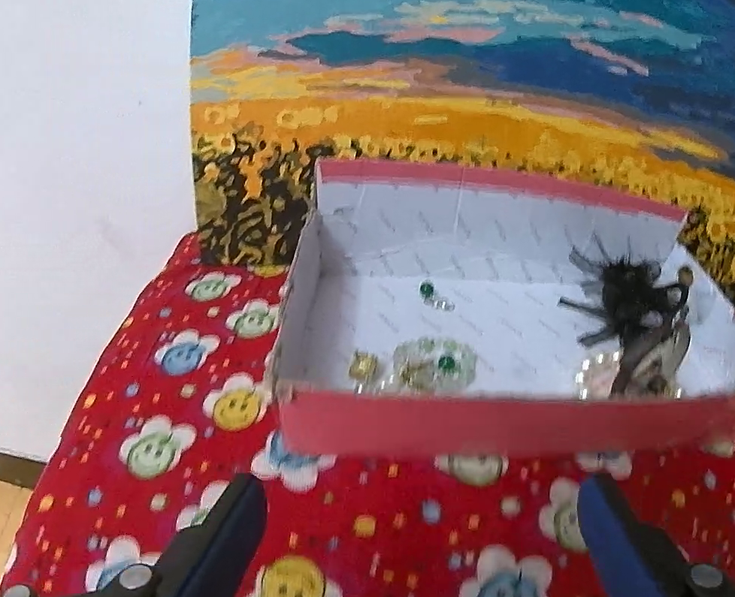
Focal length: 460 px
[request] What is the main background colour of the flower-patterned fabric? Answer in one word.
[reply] Red
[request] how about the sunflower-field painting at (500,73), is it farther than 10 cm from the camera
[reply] yes
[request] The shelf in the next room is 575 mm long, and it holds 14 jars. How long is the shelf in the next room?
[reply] 575 mm
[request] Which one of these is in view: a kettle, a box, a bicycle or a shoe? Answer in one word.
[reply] Box
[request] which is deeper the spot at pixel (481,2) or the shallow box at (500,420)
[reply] I'd go with the spot at pixel (481,2).
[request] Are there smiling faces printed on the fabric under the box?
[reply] Yes, on the flowers
